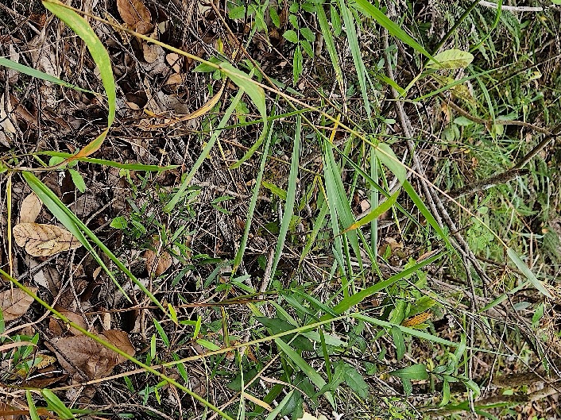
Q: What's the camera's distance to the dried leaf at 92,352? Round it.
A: roughly 83 cm
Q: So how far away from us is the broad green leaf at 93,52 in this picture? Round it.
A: roughly 56 cm
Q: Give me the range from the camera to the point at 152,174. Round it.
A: roughly 91 cm
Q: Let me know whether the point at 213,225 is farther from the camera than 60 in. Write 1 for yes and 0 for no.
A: 0
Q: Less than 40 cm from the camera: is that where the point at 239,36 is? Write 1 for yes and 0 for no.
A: 0
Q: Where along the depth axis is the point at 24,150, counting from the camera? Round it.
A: roughly 84 cm
